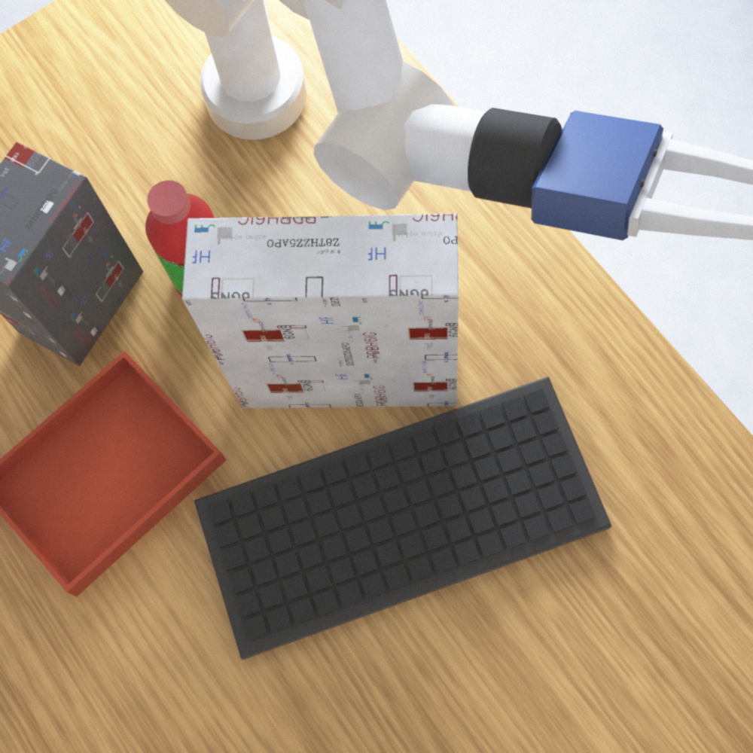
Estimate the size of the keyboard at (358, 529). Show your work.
Physical size ≈ 29.9 cm
Opposite edges: (217, 580), (579, 451)
Apparent size = sqrt((579 - 217)^2 + (580 - 451)^2) = 384 px
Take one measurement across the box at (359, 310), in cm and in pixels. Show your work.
Physical size ≈ 17.5 cm
Opposite edges: (190, 312), (458, 310)
Apparent size = sqrt((458 - 190)^2 + (312 - 310)^2) = 268 px
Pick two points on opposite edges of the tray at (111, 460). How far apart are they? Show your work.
Physical size ≈ 15.8 cm
Opposite edges: (23, 541), (174, 404)
Apparent size = sqrt((174 - 23)^2 + (541 - 404)^2) = 204 px
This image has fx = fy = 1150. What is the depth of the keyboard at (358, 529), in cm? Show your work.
Depth = focal length * physical size / apparent size = 1150 * 29.9 / 384 = 89.5 cm
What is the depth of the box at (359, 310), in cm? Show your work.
Depth = focal length * physical size / apparent size = 1150 * 17.5 / 268 = 75.1 cm
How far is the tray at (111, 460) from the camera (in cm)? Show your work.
Depth = focal length * physical size / apparent size = 1150 * 15.8 / 204 = 89.1 cm
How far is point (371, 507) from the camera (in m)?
0.898
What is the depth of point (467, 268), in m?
0.978
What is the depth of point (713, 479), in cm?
90.6
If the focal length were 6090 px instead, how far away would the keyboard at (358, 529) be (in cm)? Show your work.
Depth = focal length * physical size / apparent size = 6090 * 29.9 / 384 = 474.2 cm
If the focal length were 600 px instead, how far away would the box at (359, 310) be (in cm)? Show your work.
Depth = focal length * physical size / apparent size = 600 * 17.5 / 268 = 39.2 cm
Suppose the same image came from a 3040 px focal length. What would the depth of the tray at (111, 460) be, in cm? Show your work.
Depth = focal length * physical size / apparent size = 3040 * 15.8 / 204 = 235.5 cm
